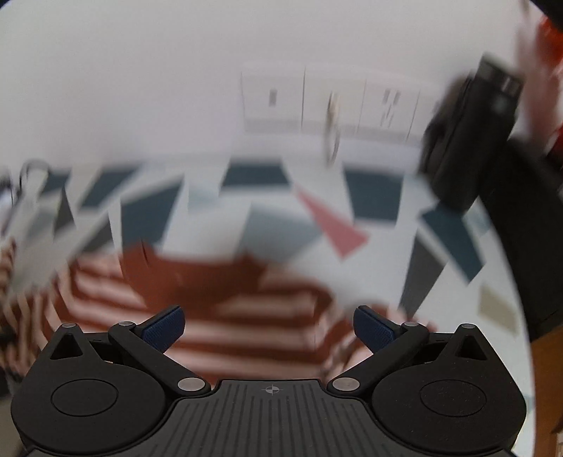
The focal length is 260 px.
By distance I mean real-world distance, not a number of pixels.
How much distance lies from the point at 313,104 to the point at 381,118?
0.349 ft

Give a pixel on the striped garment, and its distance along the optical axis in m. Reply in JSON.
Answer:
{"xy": [196, 302], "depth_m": 0.271}

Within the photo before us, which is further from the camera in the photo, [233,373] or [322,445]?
[233,373]

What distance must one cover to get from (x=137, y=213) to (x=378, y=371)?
38.0 centimetres

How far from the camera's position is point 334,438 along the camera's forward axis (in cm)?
4.0

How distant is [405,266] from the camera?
29.1cm

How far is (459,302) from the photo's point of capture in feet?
0.840

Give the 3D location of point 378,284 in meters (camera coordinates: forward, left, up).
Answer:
(0.280, -0.125, -0.046)

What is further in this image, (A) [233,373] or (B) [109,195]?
(B) [109,195]

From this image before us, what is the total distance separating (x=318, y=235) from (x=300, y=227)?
0.025m

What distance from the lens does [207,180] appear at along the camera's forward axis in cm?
39.2

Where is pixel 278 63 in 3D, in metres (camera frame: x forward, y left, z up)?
(0.290, -0.013, 0.241)

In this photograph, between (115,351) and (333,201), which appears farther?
(333,201)

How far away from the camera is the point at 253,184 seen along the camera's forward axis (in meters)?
0.382

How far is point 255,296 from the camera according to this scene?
10.76 inches

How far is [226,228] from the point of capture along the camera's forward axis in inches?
13.14

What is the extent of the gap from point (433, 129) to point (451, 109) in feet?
0.169

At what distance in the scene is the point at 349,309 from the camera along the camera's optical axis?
26.4cm
